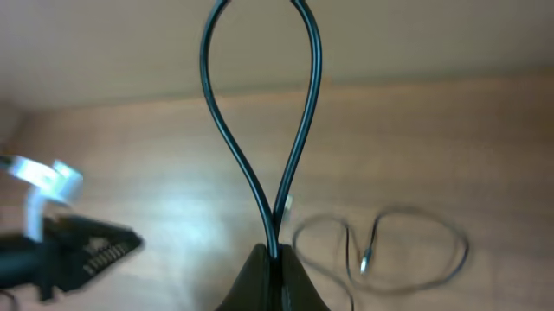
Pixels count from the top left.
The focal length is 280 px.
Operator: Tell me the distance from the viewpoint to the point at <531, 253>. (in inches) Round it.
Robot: 14 inches
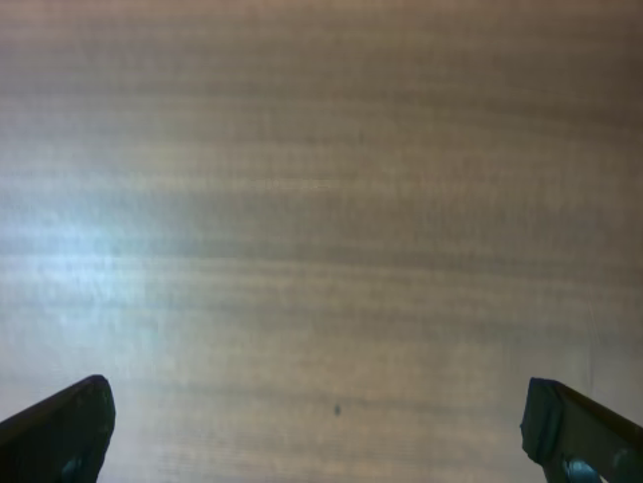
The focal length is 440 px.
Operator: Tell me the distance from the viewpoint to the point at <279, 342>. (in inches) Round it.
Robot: 13 inches
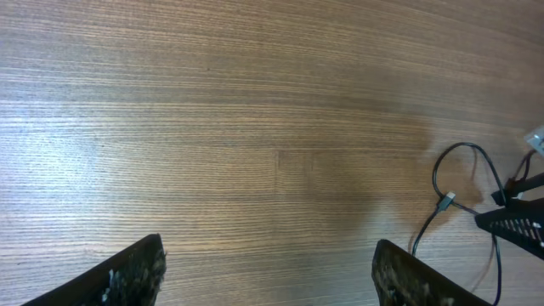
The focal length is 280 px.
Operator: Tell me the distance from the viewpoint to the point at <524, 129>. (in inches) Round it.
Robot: 15 inches
